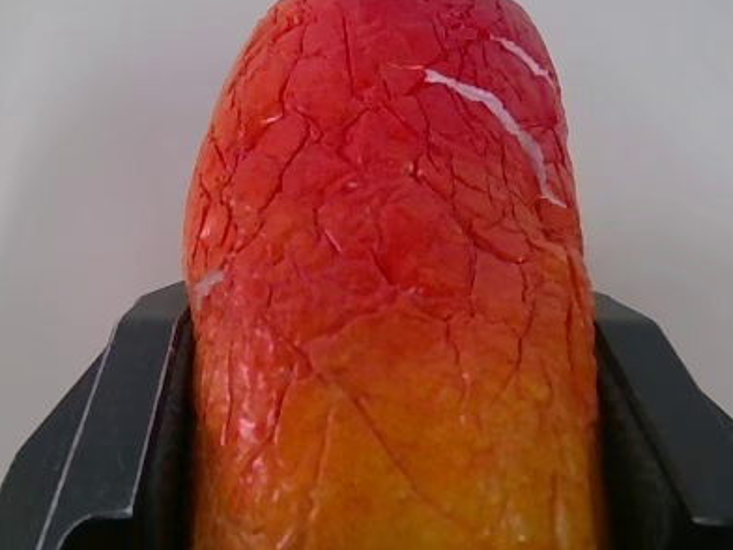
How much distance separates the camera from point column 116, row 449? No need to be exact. 2 in
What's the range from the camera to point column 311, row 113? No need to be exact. 3 in
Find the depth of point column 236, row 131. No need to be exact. 3 in
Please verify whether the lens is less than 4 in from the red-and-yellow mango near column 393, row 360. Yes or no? yes
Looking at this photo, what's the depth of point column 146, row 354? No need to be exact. 3 in
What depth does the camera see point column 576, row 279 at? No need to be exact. 3 in
